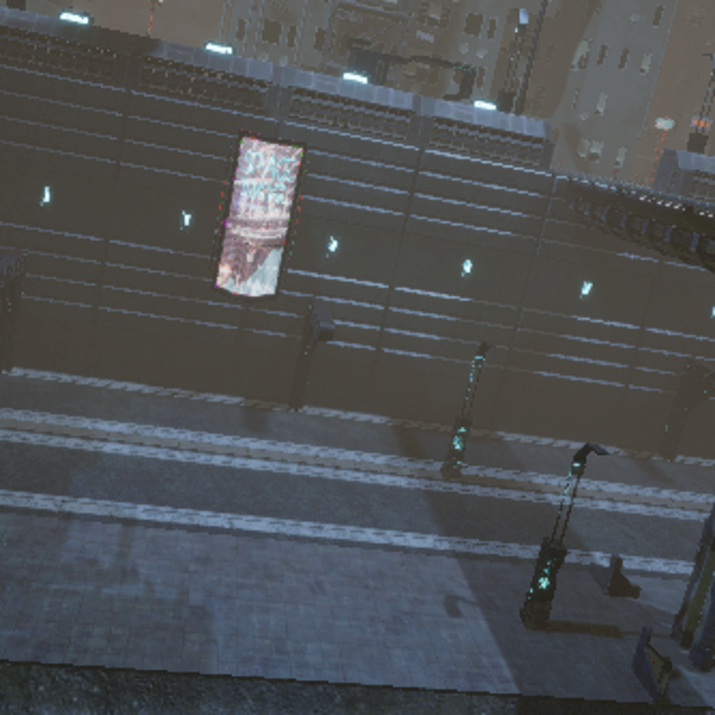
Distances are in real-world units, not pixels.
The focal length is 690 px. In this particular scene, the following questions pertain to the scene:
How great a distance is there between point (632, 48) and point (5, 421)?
1602 inches

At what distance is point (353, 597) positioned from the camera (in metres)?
20.2

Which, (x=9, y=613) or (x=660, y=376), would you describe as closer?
(x=9, y=613)

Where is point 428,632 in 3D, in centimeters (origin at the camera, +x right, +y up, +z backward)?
(178, -688, -1964)

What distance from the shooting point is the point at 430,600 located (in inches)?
821

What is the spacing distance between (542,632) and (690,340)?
18.1 m

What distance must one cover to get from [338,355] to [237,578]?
12.3 meters

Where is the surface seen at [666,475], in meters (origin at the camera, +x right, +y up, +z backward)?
(13.62, -4.86, -32.65)

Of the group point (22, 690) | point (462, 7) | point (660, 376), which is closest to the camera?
point (22, 690)

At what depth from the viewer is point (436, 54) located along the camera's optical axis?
3974 cm

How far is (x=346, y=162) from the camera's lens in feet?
89.2

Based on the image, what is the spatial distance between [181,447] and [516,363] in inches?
601

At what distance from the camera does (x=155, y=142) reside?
2582cm

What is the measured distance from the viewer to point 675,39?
70.8 metres

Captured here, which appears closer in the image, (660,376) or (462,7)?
(660,376)

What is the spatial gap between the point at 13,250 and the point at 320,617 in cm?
1789

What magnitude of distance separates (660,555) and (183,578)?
1654 centimetres

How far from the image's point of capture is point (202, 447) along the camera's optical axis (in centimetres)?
2561

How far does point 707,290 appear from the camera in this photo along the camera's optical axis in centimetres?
3246

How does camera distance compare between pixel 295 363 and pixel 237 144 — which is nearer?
pixel 237 144

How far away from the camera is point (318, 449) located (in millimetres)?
27505

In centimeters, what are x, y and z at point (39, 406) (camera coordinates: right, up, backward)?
(-1179, -166, -2565)

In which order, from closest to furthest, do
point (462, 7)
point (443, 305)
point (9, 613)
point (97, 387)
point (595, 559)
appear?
point (9, 613) < point (595, 559) < point (97, 387) < point (443, 305) < point (462, 7)
